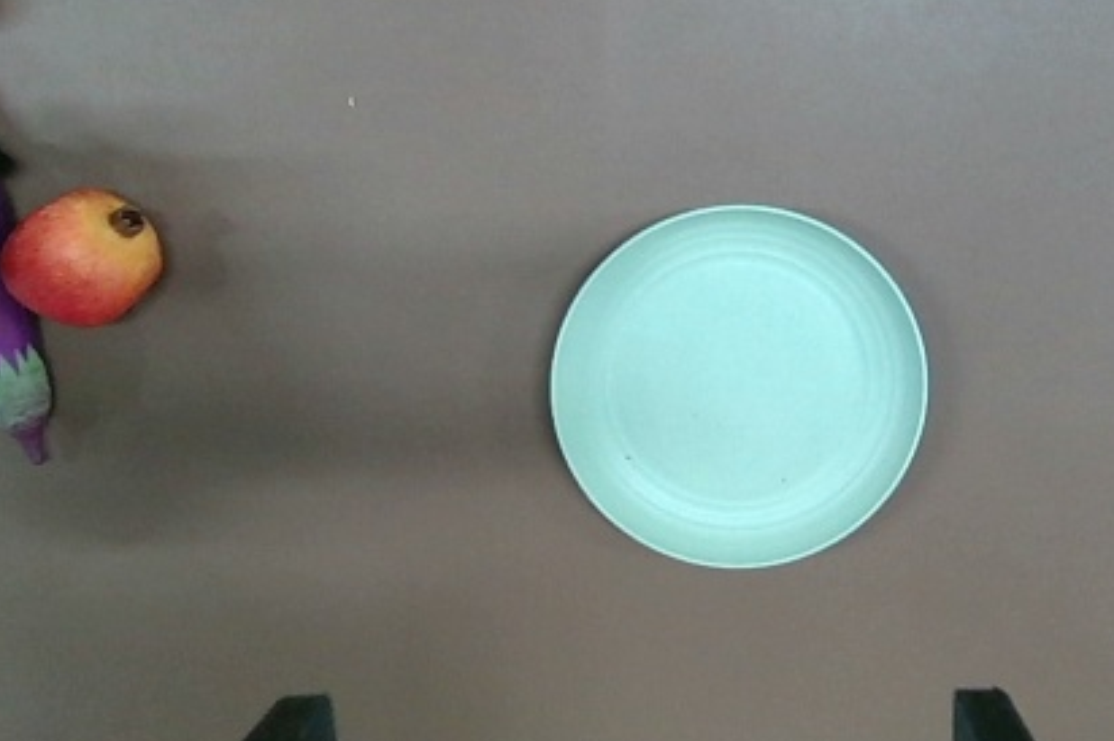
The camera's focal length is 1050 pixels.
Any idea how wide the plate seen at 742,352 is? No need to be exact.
9 inches.
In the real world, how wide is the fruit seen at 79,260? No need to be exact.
3 inches.
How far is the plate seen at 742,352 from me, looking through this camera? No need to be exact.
25 inches.
